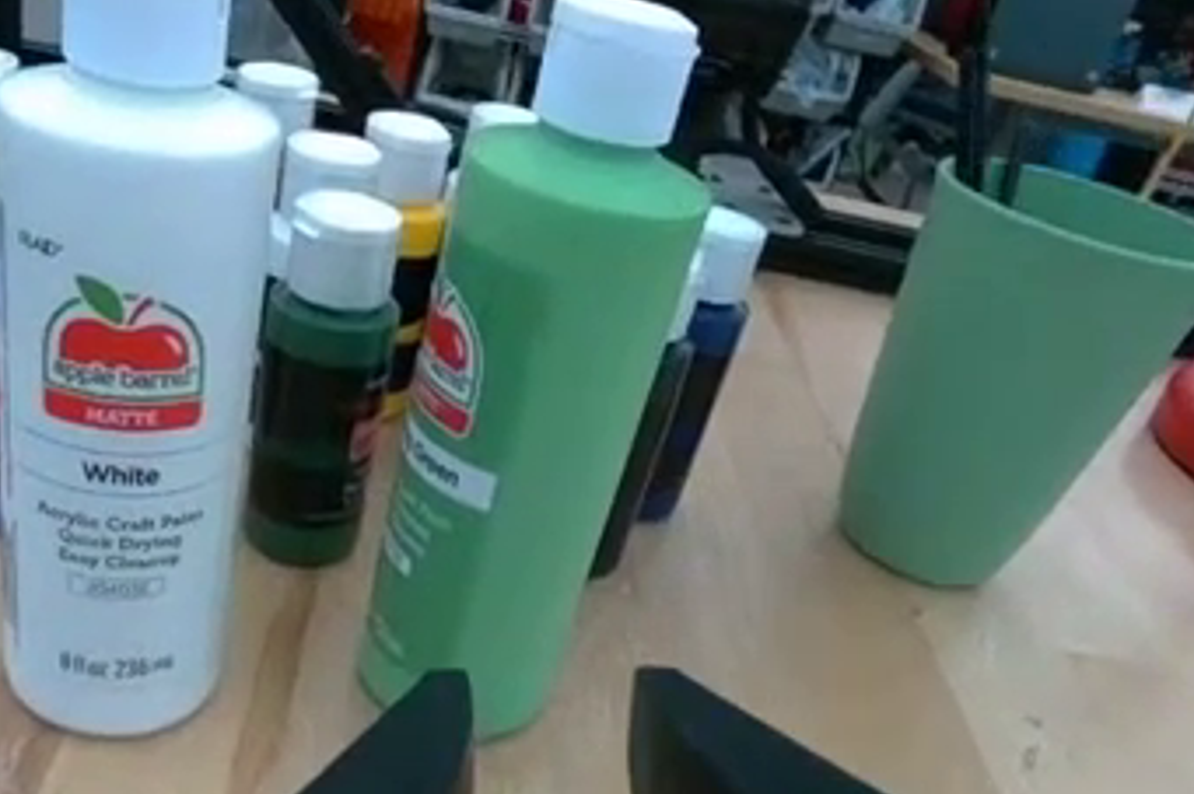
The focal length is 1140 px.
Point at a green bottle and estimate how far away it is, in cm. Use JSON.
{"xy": [575, 236], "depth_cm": 20.3}
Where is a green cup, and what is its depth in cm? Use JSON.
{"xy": [1055, 292], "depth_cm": 30.1}
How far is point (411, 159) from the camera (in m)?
0.344
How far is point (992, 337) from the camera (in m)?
0.315
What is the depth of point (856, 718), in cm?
31.2
